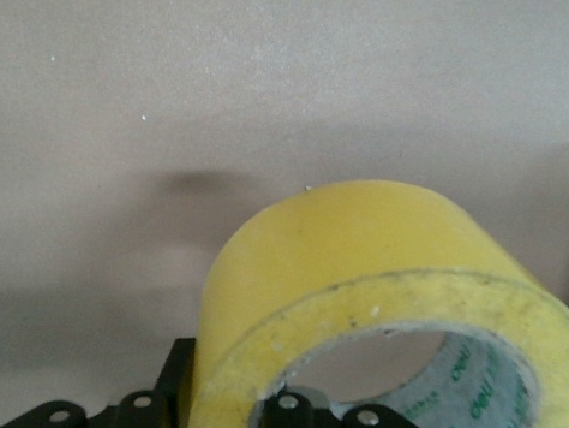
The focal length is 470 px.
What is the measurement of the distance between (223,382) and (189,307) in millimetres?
108

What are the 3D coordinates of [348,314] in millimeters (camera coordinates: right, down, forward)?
(15, 24, 112)

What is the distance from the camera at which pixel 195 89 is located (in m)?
0.20

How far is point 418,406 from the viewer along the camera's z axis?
179mm

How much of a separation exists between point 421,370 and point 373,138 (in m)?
0.12

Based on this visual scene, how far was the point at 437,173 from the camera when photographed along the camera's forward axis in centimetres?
26.5

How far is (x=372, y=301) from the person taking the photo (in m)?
0.11

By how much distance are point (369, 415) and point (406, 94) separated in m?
0.18

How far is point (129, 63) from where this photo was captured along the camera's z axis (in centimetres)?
18.5

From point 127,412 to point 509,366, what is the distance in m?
0.10

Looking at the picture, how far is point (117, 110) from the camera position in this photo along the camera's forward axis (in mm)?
187

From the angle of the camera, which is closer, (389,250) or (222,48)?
(389,250)

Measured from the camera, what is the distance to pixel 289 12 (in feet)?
0.68

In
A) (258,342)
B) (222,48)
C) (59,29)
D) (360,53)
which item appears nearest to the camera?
(258,342)

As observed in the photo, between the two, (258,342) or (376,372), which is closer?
(258,342)

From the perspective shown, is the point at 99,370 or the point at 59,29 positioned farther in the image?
the point at 99,370

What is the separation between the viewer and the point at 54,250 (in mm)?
189

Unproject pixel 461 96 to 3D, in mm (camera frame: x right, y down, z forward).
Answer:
(96, -64, 259)

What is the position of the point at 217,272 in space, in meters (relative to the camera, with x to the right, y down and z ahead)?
(-0.022, 0.019, 0.151)

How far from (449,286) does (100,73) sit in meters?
0.15

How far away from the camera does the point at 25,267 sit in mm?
186

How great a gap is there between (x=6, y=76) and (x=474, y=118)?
0.23 meters

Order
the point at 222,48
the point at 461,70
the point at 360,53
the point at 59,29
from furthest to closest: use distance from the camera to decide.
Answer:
the point at 461,70
the point at 360,53
the point at 222,48
the point at 59,29
